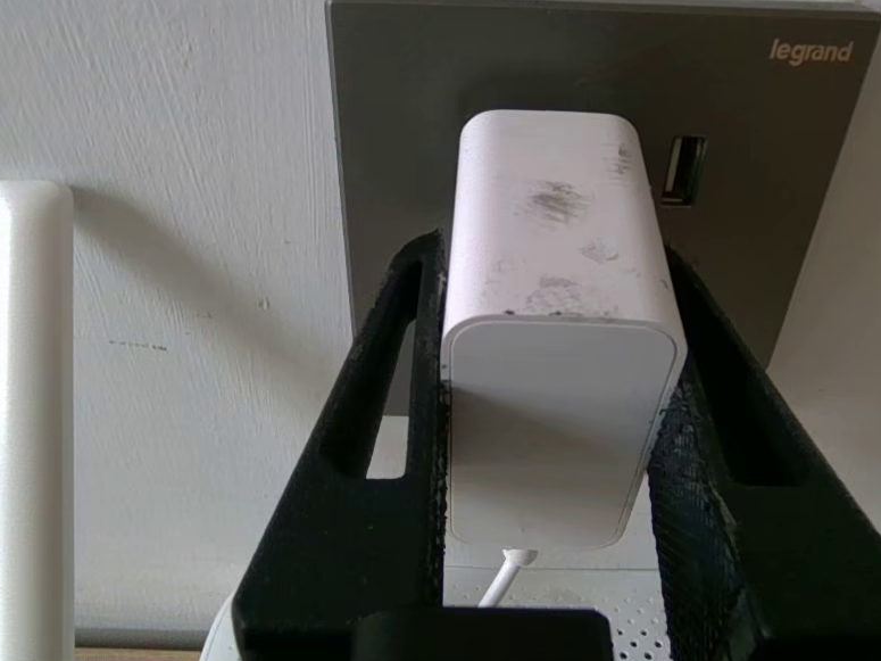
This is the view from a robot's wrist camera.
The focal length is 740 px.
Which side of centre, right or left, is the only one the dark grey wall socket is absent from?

left

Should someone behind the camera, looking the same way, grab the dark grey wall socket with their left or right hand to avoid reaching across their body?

right

